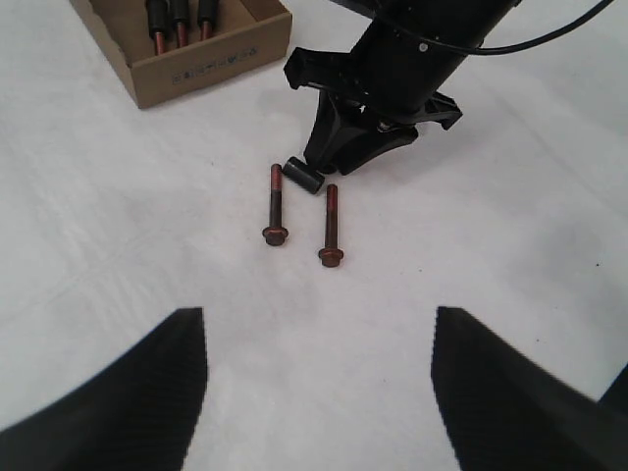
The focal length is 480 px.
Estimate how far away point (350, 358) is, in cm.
34.6
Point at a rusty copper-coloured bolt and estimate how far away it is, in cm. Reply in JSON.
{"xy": [330, 255], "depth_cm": 36.2}
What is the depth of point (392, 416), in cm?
33.4
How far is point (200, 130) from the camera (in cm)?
40.5
